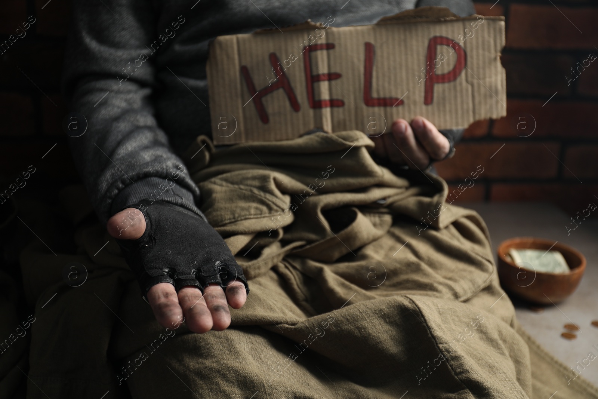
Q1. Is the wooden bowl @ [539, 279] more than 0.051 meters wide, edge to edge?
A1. Yes.

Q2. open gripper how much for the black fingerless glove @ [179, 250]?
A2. 0.094 meters.

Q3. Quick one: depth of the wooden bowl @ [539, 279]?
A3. 0.927 meters.

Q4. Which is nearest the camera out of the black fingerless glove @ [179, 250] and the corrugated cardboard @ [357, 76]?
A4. The black fingerless glove.

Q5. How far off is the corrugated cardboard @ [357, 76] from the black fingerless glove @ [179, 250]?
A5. 0.301 meters.

